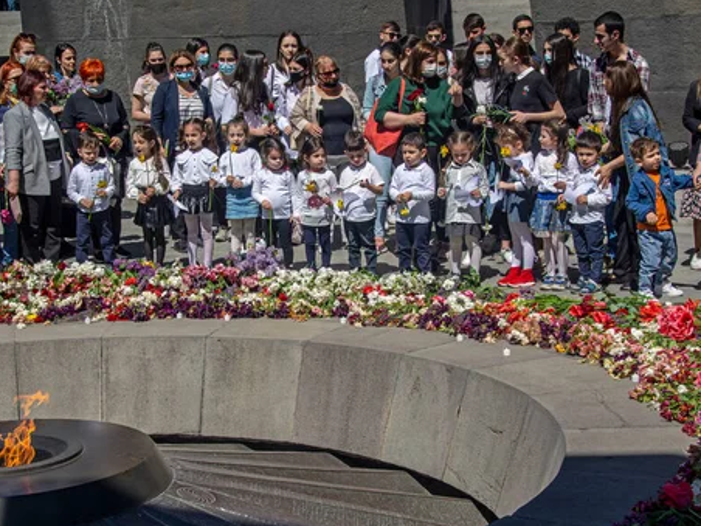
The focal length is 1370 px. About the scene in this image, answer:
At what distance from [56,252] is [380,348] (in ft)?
14.5

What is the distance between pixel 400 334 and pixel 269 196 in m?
2.78

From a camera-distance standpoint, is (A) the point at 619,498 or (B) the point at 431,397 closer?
(A) the point at 619,498

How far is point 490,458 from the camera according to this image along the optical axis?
7.03 m

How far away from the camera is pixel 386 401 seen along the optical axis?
304 inches

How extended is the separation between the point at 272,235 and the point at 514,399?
4.26 m

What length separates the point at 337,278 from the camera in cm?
908

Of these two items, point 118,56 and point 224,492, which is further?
point 118,56

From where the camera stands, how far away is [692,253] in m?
11.4

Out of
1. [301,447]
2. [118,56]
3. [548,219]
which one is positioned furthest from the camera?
[118,56]

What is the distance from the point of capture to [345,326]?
8421 millimetres

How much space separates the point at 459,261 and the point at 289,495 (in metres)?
3.91

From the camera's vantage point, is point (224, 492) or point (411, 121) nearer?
point (224, 492)

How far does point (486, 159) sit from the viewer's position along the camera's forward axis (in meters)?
11.6

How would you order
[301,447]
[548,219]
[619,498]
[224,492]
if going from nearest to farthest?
[619,498] < [224,492] < [301,447] < [548,219]

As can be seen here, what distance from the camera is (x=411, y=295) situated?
8688 mm

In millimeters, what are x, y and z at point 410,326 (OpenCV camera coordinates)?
(363, 387, 8358)

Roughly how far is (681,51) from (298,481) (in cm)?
964

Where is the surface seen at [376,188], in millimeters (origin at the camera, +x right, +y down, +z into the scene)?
(192, -558, 10298)

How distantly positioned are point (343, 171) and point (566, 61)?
2.22 meters

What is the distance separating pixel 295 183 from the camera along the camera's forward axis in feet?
35.2

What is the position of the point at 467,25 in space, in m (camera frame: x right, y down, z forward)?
(1.07, -2.16, 12.54)

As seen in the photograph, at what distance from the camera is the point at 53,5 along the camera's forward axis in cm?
1551
